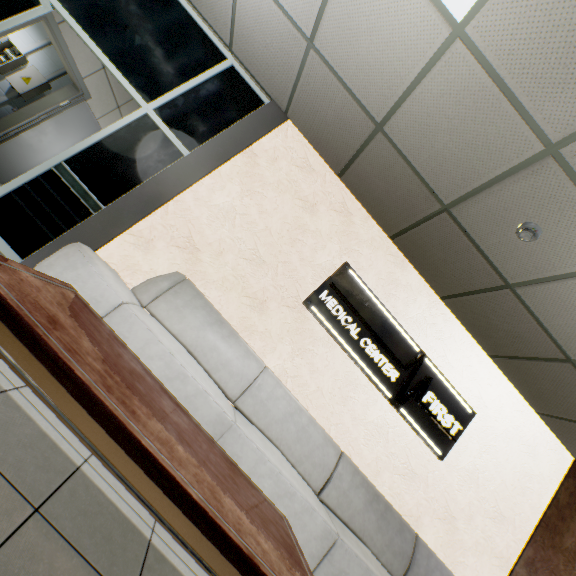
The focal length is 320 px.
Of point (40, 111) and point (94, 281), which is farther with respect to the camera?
point (40, 111)

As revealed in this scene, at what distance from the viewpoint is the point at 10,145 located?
5417 mm

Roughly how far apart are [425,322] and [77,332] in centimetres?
379

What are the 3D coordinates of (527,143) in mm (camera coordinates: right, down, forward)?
(1666, -1004, 2210)

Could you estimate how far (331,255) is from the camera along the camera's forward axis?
381cm

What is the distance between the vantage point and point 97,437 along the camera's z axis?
2.85 feet

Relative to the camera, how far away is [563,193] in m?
2.25

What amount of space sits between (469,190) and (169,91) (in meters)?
3.40

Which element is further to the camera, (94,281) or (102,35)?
(102,35)

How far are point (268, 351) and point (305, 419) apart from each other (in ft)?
2.58

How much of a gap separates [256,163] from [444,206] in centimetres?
211

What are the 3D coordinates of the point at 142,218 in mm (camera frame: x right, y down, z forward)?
(-1498, -715, 3324)

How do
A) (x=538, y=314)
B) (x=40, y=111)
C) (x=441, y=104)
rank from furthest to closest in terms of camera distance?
1. (x=40, y=111)
2. (x=538, y=314)
3. (x=441, y=104)

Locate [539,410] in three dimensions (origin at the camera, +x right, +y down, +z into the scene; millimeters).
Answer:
(3235, 1576, 4061)

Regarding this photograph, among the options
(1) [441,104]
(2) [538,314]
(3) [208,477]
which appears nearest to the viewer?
(3) [208,477]

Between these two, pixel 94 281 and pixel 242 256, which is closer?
pixel 94 281

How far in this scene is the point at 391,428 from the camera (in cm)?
365

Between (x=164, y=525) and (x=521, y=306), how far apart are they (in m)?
3.57

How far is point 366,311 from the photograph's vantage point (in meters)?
3.75

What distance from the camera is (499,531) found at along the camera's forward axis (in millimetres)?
3782

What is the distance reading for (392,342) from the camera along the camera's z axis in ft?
12.4

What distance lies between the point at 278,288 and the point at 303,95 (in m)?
2.12

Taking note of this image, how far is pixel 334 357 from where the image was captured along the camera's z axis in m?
3.62
